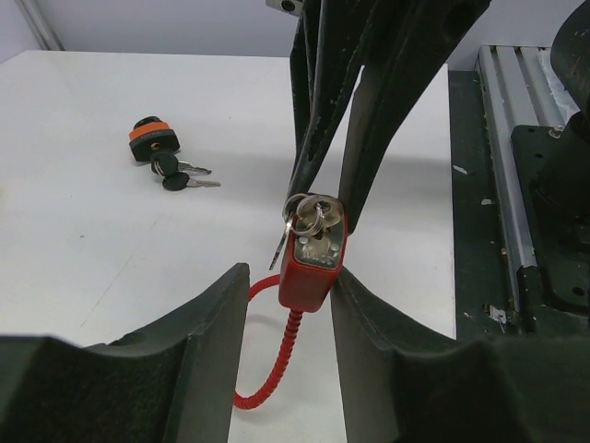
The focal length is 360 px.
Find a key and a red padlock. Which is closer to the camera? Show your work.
Key: at (179, 180), depth ≈ 32.9 cm
Red padlock: at (314, 257), depth ≈ 11.3 cm
Comparison: 11.3 < 32.9
Answer: red padlock
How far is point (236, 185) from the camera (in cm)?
32.6
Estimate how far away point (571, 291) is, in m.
0.220
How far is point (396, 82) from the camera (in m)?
0.107
